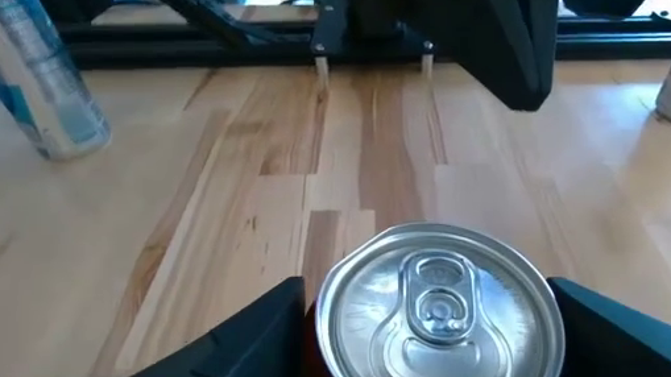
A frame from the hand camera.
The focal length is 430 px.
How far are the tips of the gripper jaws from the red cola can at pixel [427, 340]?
approximately 0.022 metres

